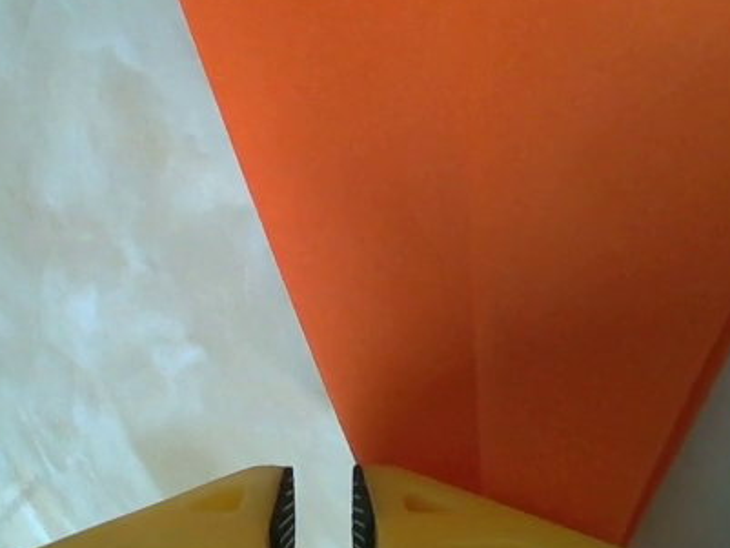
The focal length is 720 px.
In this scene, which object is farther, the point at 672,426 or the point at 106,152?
the point at 106,152

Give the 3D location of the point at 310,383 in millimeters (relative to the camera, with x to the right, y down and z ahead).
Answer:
(-8, 17, 111)

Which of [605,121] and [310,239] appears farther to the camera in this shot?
[310,239]

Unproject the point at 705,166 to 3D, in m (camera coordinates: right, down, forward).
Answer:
(0.033, -0.011, 0.071)

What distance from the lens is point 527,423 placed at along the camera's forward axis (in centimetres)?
8.9

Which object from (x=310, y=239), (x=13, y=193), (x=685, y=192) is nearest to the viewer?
(x=685, y=192)

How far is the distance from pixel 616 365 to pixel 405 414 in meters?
0.03

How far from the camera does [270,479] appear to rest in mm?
86

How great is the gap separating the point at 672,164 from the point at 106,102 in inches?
3.82

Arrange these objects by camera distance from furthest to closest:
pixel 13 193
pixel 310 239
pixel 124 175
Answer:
pixel 13 193
pixel 124 175
pixel 310 239

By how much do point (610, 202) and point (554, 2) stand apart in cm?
2.2

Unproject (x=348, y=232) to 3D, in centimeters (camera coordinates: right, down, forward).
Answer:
(-0.2, -0.6, 9.9)

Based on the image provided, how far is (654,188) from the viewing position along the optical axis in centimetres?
7.5

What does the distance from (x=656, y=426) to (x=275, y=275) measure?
0.186 feet

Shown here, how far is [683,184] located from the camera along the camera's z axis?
0.07 meters

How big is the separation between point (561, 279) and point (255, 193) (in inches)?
1.91

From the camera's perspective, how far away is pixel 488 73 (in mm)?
82

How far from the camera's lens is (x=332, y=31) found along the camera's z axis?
3.64 inches

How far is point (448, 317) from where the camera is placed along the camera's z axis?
9.3cm

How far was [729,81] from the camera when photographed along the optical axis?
0.07 meters

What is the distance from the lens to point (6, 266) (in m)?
0.16

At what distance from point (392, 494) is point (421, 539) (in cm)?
1.0
